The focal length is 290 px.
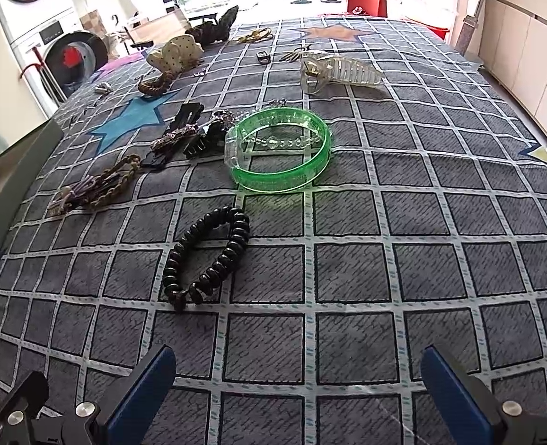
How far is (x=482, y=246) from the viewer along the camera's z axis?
0.138 m

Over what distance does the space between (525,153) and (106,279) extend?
0.343 m

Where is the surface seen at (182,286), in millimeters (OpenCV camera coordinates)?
(-50, 33, 152)

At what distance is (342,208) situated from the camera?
0.551 ft

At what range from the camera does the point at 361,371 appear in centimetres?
11.0

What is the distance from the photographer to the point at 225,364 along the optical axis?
0.400 ft

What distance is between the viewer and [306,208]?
17.1cm

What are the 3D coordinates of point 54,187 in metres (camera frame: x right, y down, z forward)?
(-0.239, -0.047, 0.251)

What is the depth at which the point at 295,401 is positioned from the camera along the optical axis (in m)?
0.107

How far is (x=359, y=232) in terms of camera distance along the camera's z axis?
15.6 centimetres

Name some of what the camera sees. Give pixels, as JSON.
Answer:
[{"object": "green bangle", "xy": [280, 152]}, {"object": "black coiled bracelet", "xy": [208, 257]}]

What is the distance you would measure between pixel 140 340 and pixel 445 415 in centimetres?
14.5

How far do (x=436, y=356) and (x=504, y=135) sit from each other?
0.775 feet

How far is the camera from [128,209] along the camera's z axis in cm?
20.0

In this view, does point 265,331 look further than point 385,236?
No

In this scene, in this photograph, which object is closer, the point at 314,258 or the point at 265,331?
the point at 265,331

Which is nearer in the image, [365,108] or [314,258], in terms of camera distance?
[314,258]

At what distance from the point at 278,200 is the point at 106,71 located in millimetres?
652
